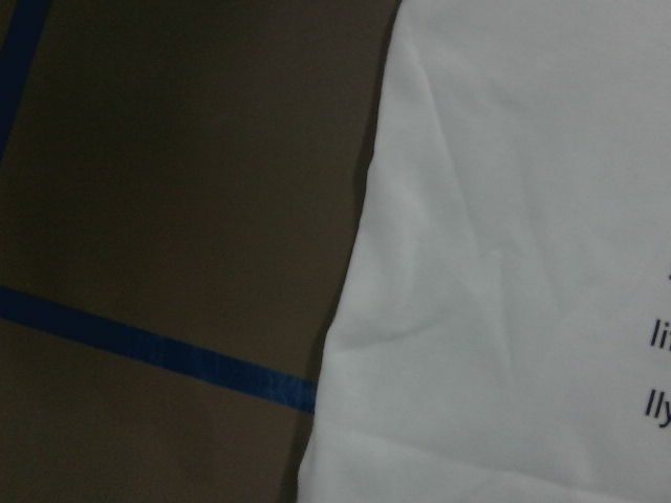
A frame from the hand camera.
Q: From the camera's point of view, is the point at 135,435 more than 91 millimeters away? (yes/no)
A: yes
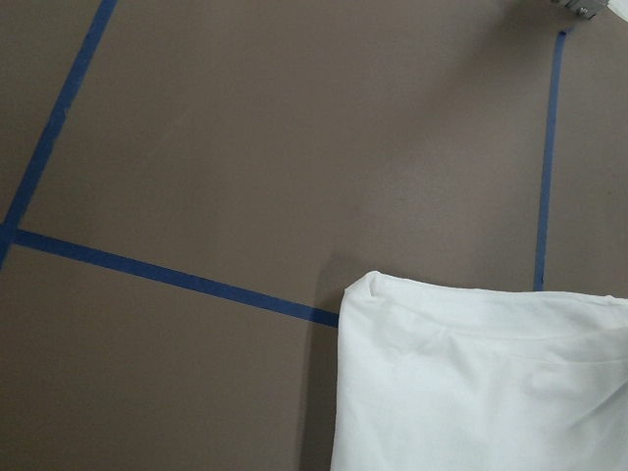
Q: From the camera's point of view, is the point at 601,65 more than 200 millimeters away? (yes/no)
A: yes
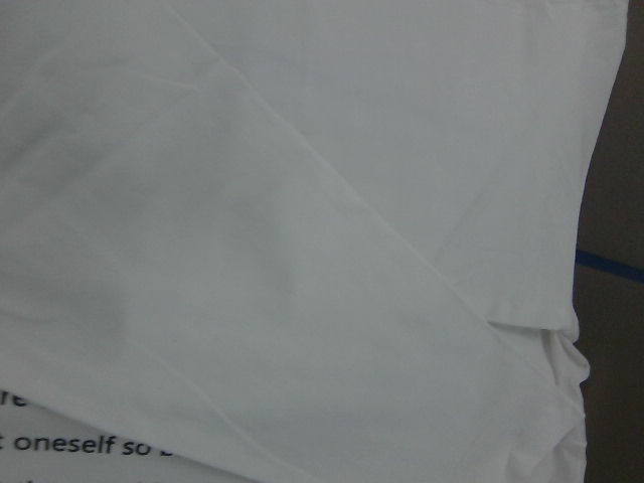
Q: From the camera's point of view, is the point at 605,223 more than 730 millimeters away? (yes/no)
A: no
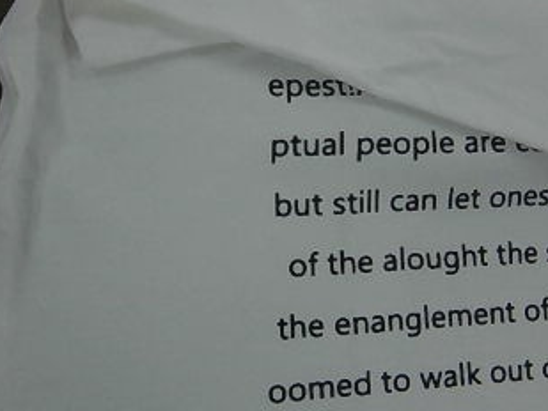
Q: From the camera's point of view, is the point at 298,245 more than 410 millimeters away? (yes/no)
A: no
